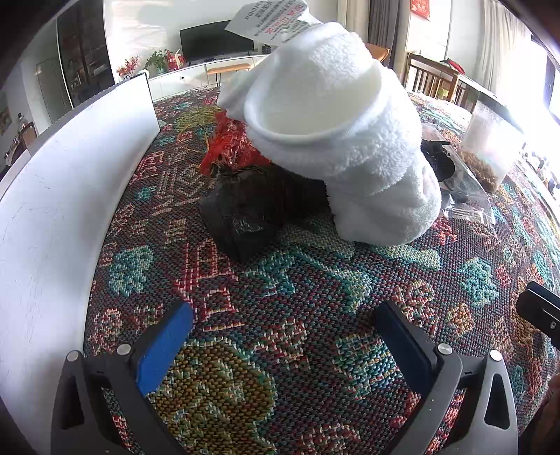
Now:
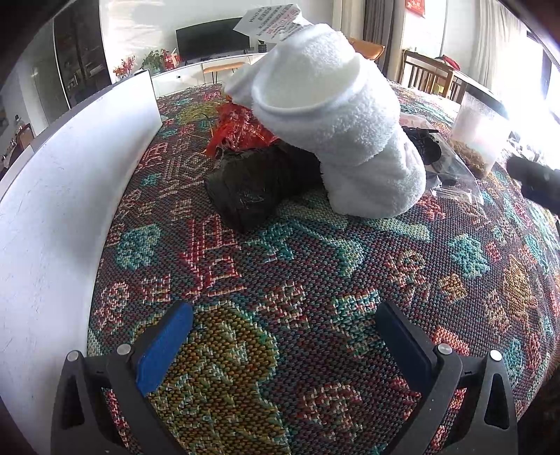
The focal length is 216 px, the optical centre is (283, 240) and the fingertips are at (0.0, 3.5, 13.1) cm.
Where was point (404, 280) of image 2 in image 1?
[412, 315]
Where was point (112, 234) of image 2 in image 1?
[104, 254]
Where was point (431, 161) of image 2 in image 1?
[443, 178]
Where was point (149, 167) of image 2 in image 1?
[144, 179]
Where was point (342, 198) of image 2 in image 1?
[349, 225]
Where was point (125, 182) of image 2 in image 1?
[118, 197]
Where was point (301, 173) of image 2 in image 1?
[305, 193]
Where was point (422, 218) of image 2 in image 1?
[433, 242]
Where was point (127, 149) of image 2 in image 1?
[120, 160]
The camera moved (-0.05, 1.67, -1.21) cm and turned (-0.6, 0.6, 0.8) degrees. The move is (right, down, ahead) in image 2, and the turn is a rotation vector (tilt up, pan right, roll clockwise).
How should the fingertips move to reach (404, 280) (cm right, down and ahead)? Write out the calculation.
In image 1: (412, 315)
Lens distortion: too large to triangulate
Depth by eye ≈ 11.9 cm
Right of the camera ≈ 7.7 cm
Down from the camera ≈ 2.5 cm
Offset = (right, down, depth) - fingertips = (7.7, 2.5, 11.9) - (0.0, 3.5, 13.1) = (7.7, -1.0, -1.2) cm
Between the fingers? no
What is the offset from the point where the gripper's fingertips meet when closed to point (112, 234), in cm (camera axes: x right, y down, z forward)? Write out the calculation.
In image 1: (104, 254)
Lens distortion: too large to triangulate
Depth by eye ≈ 13.9 cm
Right of the camera ≈ -14.3 cm
Down from the camera ≈ -0.5 cm
Offset = (right, down, depth) - fingertips = (-14.3, -0.5, 13.9) - (0.0, 3.5, 13.1) = (-14.3, -4.0, 0.8) cm
Between the fingers? no
